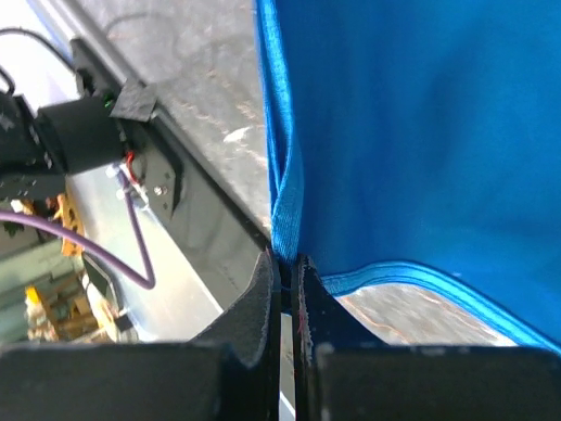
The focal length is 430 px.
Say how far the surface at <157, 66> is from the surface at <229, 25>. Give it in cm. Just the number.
10.6
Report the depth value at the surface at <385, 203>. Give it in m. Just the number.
0.156
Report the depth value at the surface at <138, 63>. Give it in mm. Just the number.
340
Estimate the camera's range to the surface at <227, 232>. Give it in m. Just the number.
0.323
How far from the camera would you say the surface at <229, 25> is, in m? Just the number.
0.229
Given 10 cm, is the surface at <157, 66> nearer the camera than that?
No
